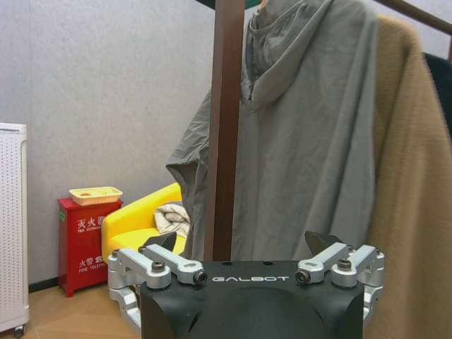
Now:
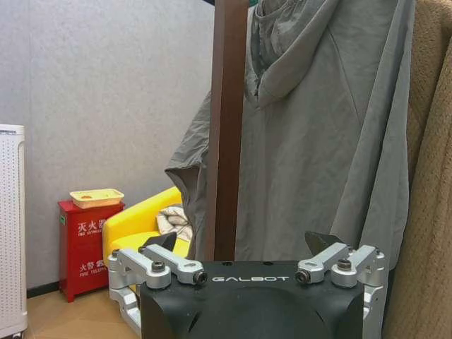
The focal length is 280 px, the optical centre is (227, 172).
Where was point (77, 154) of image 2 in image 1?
[76, 152]
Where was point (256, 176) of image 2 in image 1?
[249, 171]
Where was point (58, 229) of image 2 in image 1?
[58, 226]
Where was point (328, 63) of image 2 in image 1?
[310, 74]
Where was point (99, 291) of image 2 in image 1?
[98, 286]
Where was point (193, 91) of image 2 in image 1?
[189, 91]
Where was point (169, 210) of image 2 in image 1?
[166, 208]
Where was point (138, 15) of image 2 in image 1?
[136, 17]
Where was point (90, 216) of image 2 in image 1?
[89, 213]
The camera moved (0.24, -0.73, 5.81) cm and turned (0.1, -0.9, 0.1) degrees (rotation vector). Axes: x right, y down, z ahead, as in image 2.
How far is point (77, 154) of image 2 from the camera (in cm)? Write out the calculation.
Same point in image 1: (76, 152)
Lens distortion: small
With the camera's turn undone = (76, 152) rotated by (-0.1, 0.9, -0.1) degrees = (82, 153)
Parallax in x = 82 − 77 = 5 px, too small to triangulate
Depth ≈ 178.7 cm
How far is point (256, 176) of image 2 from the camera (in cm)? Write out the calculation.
Same point in image 1: (249, 171)
Lens distortion: small
With the camera's turn undone = (249, 171) rotated by (-0.1, 0.9, -0.1) degrees = (253, 171)
Parallax in y = 171 − 176 = -5 px, too small to triangulate
Depth ≈ 46.7 cm
